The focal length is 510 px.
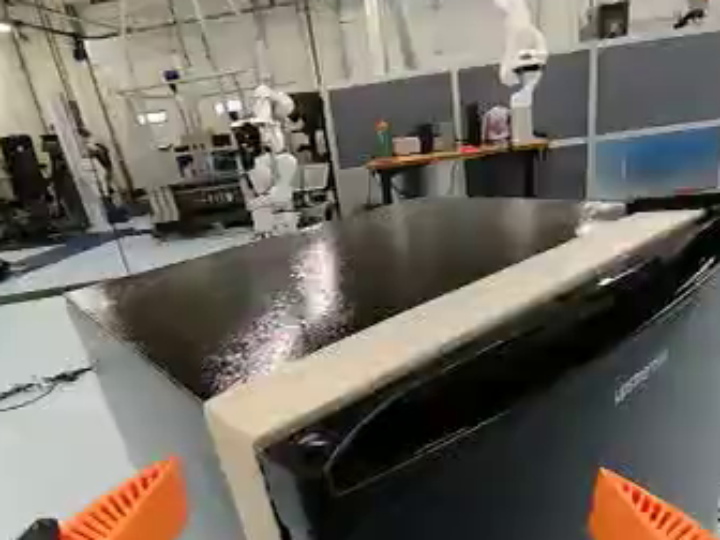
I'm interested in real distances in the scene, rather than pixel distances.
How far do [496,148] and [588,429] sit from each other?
291.5 cm

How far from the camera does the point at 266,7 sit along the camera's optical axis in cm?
850.9

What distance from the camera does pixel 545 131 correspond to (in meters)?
3.435

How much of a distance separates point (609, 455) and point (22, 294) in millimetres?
5076

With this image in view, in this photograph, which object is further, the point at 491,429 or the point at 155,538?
the point at 491,429

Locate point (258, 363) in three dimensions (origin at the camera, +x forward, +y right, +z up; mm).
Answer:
(253, -50, -47)

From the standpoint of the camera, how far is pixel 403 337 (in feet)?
0.820

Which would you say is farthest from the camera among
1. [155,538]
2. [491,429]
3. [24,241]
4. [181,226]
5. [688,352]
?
[24,241]

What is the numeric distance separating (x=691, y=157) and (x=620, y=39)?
34.23 inches

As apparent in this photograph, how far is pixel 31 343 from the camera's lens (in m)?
3.044

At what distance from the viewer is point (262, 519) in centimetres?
20.9

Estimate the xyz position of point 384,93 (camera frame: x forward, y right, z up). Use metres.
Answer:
(3.444, 0.166, 1.078)

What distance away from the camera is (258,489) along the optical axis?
0.201 metres

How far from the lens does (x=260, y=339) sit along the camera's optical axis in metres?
0.286

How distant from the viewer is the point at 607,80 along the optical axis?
10.869 feet

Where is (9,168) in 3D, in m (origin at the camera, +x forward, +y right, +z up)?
(7.355, -4.580, 1.272)

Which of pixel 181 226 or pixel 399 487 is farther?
pixel 181 226

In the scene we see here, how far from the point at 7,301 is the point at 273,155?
291.5 cm

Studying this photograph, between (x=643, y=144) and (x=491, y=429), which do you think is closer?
(x=491, y=429)

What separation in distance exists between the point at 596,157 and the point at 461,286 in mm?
3528

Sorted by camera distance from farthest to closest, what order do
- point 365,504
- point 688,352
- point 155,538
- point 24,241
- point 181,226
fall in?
1. point 24,241
2. point 181,226
3. point 688,352
4. point 365,504
5. point 155,538

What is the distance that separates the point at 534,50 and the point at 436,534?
2.897 m

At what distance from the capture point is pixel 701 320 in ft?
1.126
